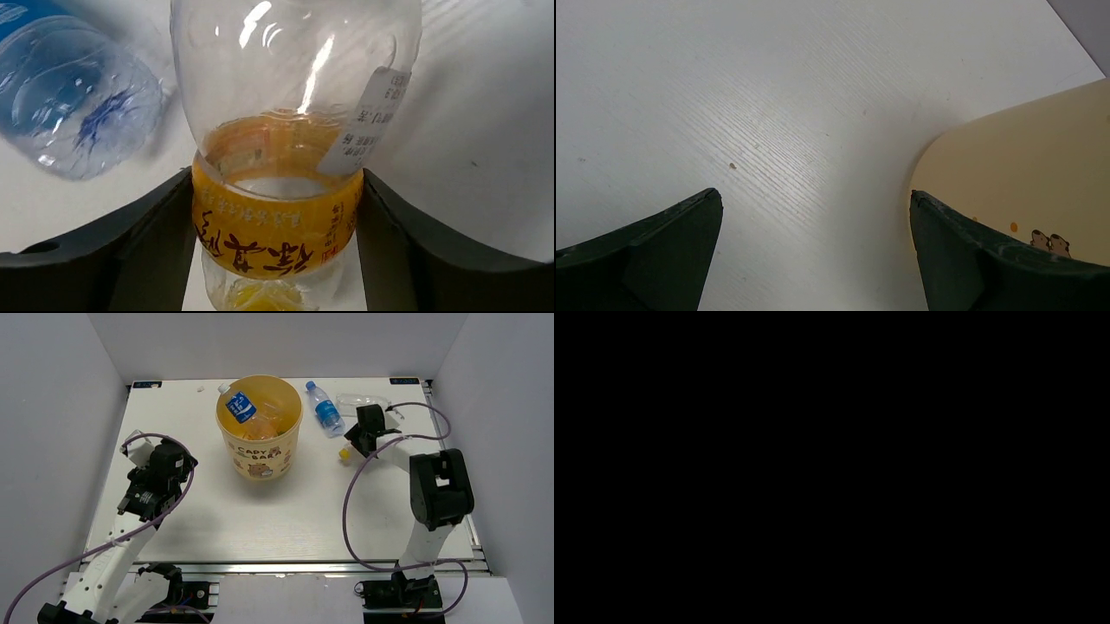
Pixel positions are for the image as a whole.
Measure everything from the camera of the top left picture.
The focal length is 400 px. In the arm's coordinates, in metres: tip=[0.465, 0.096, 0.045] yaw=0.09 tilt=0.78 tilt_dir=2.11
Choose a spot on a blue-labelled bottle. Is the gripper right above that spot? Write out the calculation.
Blue-labelled bottle: at (57, 92)
Where the gripper would land: (279, 178)
Error right in the image ≈ -0.087 m
Error up in the image ≈ 0.030 m
Image right, in the arm's axes = (cos(yaw), sin(yaw)) = (cos(0.09), sin(0.09)) = (0.996, 0.090)
Image up, in the arm's axes = (-sin(yaw), cos(yaw)) = (-0.090, 0.996)
Move = error right × image right + error up × image up = -0.087 × (0.996, 0.090) + 0.030 × (-0.090, 0.996) = (-0.089, 0.022) m
Target = tip + move = (0.465, 0.096) + (-0.089, 0.022) = (0.376, 0.118) m
Distance to move = √((-0.089)² + 0.022²) = 0.092 m
Lined up (within 0.02 m)? 0.092 ≥ 0.02, so no
